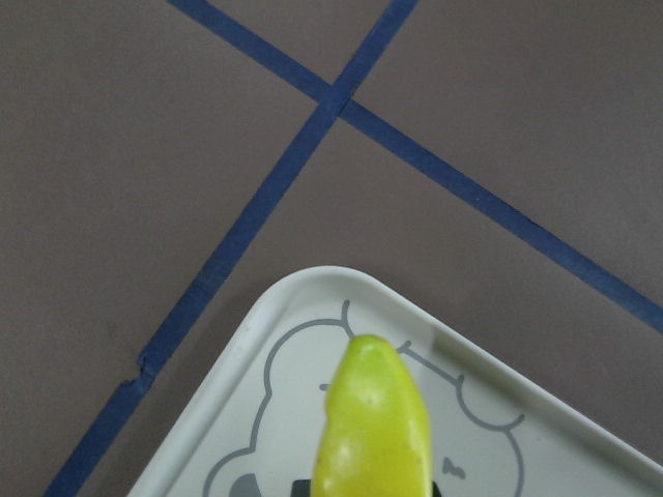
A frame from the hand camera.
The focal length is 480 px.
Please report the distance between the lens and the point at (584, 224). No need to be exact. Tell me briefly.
21 centimetres, roughly.
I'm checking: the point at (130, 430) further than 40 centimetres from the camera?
no
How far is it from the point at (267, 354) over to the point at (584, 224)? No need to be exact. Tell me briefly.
Roughly 15 centimetres in a straight line.
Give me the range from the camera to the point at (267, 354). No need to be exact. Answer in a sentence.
The point at (267, 354) sits about 19 centimetres away.
